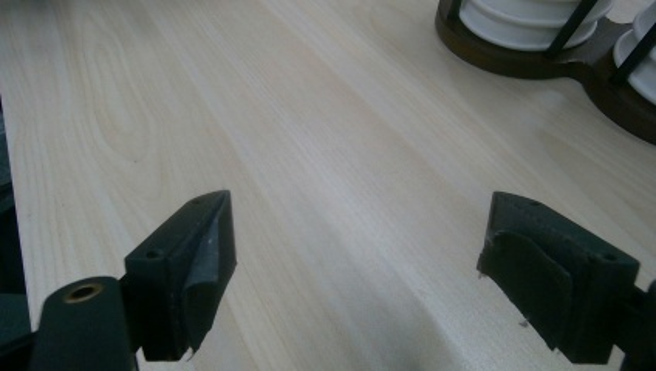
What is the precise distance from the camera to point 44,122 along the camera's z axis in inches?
7.90

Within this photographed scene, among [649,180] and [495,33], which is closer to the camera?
[649,180]

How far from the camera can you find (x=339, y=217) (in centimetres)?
16.0

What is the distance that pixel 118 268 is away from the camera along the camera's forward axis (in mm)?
150

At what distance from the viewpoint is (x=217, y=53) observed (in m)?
0.231

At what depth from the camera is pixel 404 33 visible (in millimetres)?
235

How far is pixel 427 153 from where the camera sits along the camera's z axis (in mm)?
178

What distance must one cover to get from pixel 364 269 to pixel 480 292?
49 mm

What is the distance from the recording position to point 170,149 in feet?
0.611

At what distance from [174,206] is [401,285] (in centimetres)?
11.5

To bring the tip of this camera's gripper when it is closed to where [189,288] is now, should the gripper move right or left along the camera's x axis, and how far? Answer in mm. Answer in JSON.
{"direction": "left", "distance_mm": 38}

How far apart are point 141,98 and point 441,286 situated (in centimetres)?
20.3

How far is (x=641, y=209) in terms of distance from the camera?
0.509 feet

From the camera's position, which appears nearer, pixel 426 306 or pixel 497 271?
pixel 497 271

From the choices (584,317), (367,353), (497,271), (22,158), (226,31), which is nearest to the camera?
(584,317)

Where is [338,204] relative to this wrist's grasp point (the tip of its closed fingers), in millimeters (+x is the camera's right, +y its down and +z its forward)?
(-3, 1, 51)

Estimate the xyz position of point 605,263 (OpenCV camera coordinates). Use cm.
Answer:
(5.2, 1.4, 6.2)

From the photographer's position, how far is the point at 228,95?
0.208 meters

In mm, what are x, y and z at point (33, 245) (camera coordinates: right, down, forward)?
(-139, 28, 158)

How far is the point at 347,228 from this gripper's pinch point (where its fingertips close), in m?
0.046

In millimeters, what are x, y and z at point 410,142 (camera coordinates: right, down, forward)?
(46, -24, 182)

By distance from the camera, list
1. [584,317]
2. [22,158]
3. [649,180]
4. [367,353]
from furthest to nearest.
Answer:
[22,158], [649,180], [367,353], [584,317]

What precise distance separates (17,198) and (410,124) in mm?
212

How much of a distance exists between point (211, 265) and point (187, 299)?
12 millimetres

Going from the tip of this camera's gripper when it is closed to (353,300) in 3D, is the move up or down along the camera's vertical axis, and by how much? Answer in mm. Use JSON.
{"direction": "down", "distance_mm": 39}

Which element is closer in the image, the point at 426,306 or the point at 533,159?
the point at 426,306

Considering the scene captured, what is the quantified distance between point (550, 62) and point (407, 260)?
0.489ft
